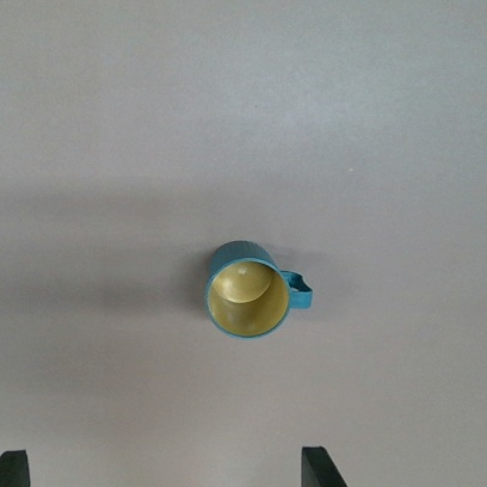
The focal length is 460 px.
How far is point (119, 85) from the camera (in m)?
0.470
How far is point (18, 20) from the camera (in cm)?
45.5
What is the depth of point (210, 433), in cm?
59.7
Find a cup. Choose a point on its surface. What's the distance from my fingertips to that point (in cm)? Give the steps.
Where the fingertips would meet: at (165, 456), depth ≈ 16.4 cm
Cup: at (250, 295), depth ≈ 53.0 cm
Forward = object depth − fingertip depth = 53.0 − 16.4 = 36.6 cm
Right of the fingertips ≈ 7.2 cm
Down from the fingertips ≈ -5.2 cm
Straight-line distance = √(forward² + right² + down²) = √(36.6² + 7.2² + (-5.2)²) = 37.7 cm
